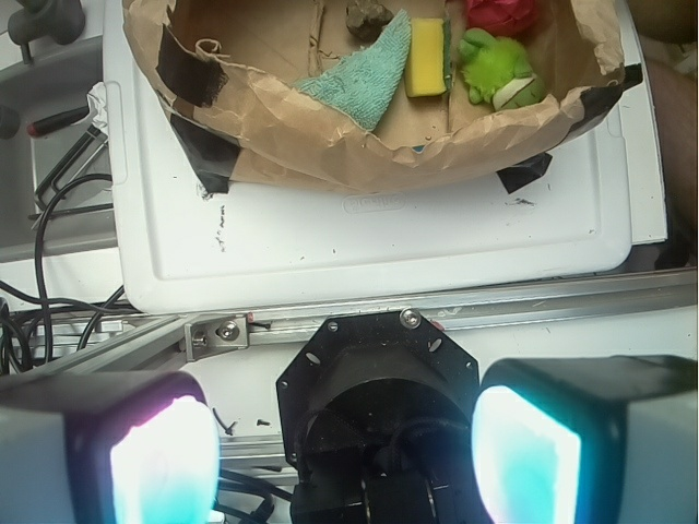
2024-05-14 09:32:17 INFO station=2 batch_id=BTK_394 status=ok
Tell me the distance between the blue cloth near (x=365, y=80) and the metal rail near (x=458, y=311). Answer in a sentence.
The distance of the blue cloth near (x=365, y=80) from the metal rail near (x=458, y=311) is about 18.4 cm.
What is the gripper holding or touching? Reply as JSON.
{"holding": null, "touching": null}
Which of pixel (x=87, y=157) or pixel (x=622, y=187) is the shorter distance from the camera? Answer in a sentence.
Comparing pixel (x=87, y=157) and pixel (x=622, y=187), the smaller distance from the camera belongs to pixel (x=622, y=187).
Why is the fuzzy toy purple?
The fuzzy toy is bright green, not purple.
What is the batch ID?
BTK_394
Between pixel (x=87, y=157) and pixel (x=96, y=225), what's the distance? Answer in a sentence.
Measured in 3D, the distance from pixel (x=87, y=157) to pixel (x=96, y=225) is 6.4 cm.
Compare the depth of the blue cloth near (x=365, y=80) and the metal rail near (x=458, y=311). Which is farther? Answer in a sentence.
Between the blue cloth near (x=365, y=80) and the metal rail near (x=458, y=311), the greater distance from the camera belongs to the metal rail.
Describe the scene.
A brown paper container patched with black tape sits on a white plastic lid, with several small colourful items inside. Below it are metal rails and a black mounting plate, with two glowing gripper fingers at the bottom corners. Black cables and a grey bin with tools are on the left.
